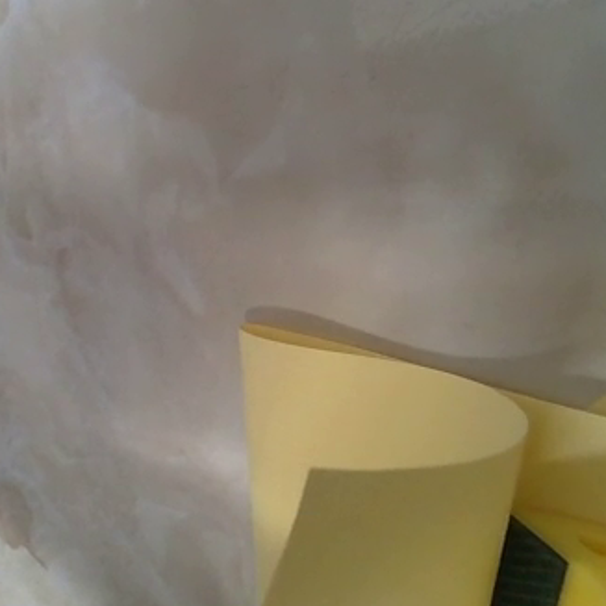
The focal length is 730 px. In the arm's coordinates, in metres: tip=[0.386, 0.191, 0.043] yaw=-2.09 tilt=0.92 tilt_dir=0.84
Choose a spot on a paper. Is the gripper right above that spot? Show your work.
Paper: at (388, 506)
Going straight down, the gripper lands at: (344, 476)
Gap right in the picture ~ 0.020 m
Gap up in the picture ~ 0.011 m (measured parallel to the ground, though from here the point appears below the landing spot)
Picture right, in the arm's axes = (cos(yaw), sin(yaw)) = (cos(-2.09), sin(-2.09)) = (-0.496, -0.868)
Picture up, in the arm's axes = (-sin(yaw), cos(yaw)) = (0.868, -0.496)
Move = gap right * picture right + gap up * picture up = 0.020 * (-0.496, -0.868) + 0.011 * (0.868, -0.496) = (0.000, -0.023) m
Target = tip + move = (0.386, 0.191) + (0.000, -0.023) = (0.386, 0.168) m
Length of the move = sqrt(0.000**2 + (-0.023)**2) = 0.023 m
Lined up (within 0.02 m)? 0.023 >= 0.02, so no
